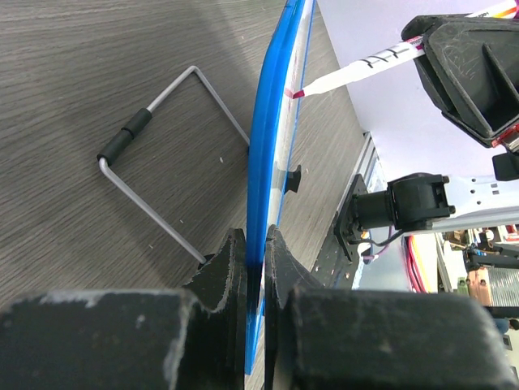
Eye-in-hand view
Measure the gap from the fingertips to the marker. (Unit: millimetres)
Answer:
133 mm
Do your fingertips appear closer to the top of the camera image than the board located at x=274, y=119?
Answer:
No
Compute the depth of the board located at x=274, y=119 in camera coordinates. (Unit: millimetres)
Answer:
89 mm
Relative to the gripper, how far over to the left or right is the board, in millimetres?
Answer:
Right: 7 mm
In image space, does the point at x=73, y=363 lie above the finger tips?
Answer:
No
